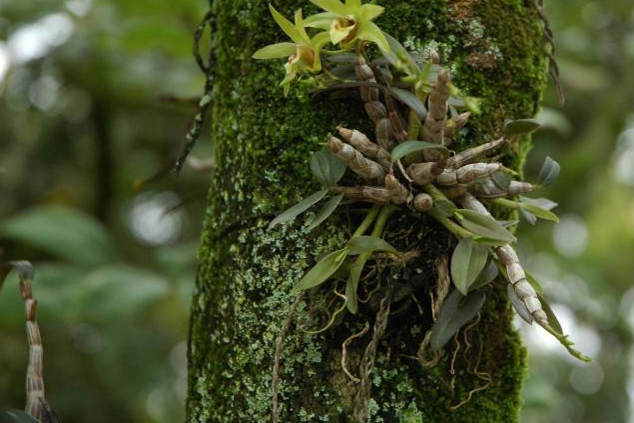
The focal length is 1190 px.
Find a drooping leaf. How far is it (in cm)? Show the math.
Pixel: (485, 227)
Endpoints: (454, 211), (513, 241)
Size in pixels = √((513 - 454)² + (241 - 211)²) = 66 px
True size ≈ 2.7 cm
Distance = focal length · true size / size in pixels = 1190 · 2.7 / 66 = 48.7 cm
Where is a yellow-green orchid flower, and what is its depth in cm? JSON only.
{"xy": [347, 16], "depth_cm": 49.0}
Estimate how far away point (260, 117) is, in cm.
54.7
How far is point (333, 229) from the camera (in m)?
0.524
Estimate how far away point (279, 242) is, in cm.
53.0
